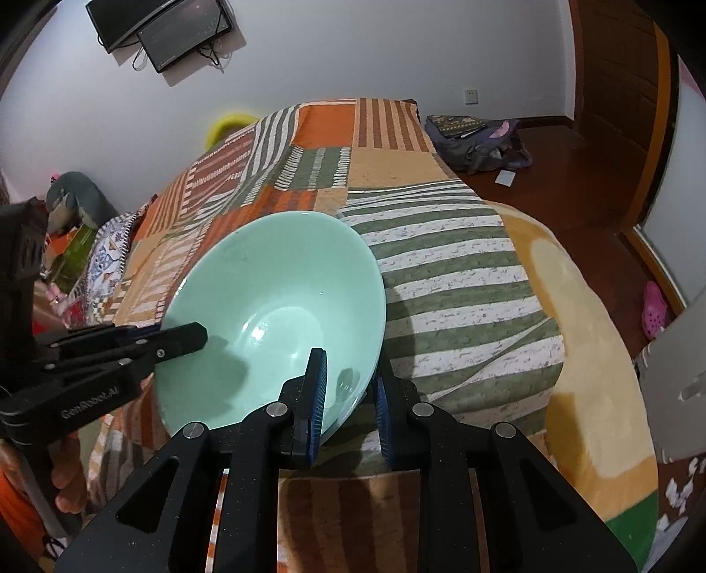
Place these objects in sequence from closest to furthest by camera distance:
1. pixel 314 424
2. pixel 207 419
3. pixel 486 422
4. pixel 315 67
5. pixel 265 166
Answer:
pixel 314 424
pixel 486 422
pixel 207 419
pixel 265 166
pixel 315 67

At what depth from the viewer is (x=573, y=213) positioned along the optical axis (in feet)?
2.74

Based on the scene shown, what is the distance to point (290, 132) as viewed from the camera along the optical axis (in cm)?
45.0

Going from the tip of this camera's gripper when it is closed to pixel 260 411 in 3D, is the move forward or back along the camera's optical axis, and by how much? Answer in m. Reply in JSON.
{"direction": "back", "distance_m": 0.054}

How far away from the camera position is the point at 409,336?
0.15 m

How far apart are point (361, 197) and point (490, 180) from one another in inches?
42.69

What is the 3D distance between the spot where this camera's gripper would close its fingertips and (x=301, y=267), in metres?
0.08

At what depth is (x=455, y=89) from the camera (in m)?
1.08

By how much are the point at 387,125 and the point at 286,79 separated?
93.2cm

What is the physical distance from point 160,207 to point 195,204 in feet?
0.63

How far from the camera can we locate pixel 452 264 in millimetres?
171

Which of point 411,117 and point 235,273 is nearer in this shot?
point 235,273

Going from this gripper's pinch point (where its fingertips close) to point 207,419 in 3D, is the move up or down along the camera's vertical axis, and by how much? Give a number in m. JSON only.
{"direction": "down", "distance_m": 0.038}

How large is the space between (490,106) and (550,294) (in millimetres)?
1672

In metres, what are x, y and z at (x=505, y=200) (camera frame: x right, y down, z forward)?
(0.685, -0.395, 0.976)

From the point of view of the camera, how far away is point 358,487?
4.01 inches

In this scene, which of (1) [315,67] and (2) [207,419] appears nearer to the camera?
(2) [207,419]

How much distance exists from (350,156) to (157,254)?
35.9 centimetres

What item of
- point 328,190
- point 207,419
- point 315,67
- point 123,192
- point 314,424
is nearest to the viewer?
point 314,424

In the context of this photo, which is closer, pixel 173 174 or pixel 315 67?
pixel 315 67

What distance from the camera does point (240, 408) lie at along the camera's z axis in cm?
15.0

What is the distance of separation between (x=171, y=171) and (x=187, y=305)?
1.47m

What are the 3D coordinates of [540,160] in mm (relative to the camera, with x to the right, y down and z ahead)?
(1046, -713, 1057)

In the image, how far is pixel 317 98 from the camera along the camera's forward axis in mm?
1068

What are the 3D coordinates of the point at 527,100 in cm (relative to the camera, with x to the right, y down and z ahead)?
(115.5, -122.6, 111.0)

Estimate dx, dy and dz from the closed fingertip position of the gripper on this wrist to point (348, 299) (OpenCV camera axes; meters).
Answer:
(0.001, -0.033, 0.023)

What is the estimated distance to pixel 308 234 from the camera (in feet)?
0.55
